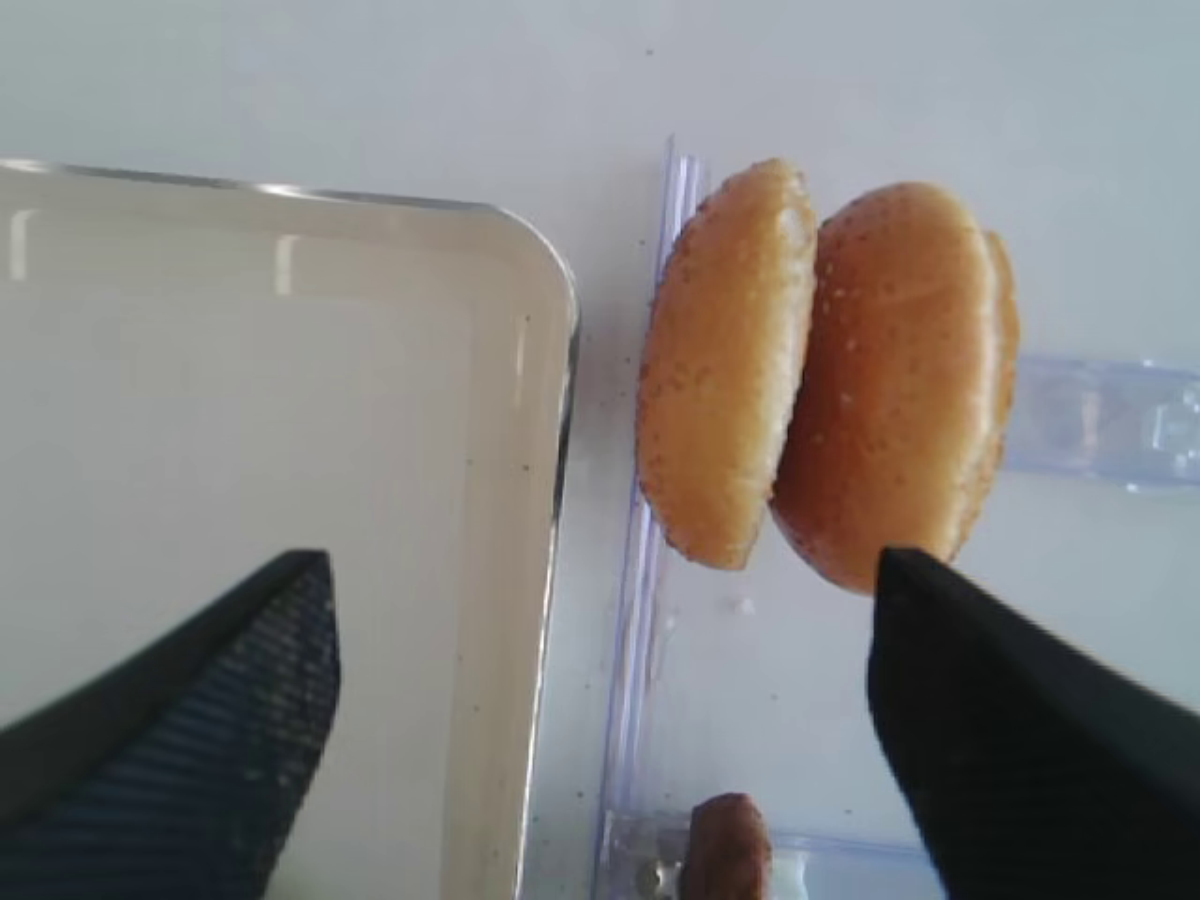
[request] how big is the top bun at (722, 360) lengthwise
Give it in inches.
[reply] 3.3 inches.
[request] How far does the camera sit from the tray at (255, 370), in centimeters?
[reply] 26.5 centimeters.
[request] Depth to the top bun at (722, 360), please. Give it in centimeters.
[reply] 17.0 centimeters.
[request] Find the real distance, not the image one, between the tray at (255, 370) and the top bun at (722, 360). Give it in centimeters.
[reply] 15.5 centimeters.
